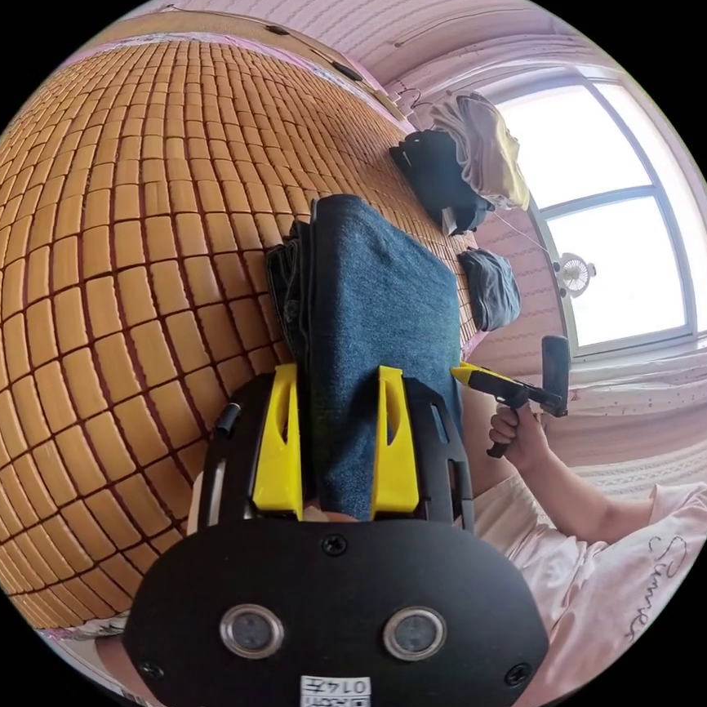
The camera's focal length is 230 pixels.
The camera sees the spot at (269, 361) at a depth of 170 millimeters.
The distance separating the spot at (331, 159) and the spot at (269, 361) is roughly 334 millimeters.
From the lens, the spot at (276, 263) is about 175 millimeters away.
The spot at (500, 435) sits 284 millimeters from the camera.
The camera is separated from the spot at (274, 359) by 174 millimeters.
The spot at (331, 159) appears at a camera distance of 286 millimeters.
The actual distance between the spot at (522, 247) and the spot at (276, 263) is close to 1697 millimeters.
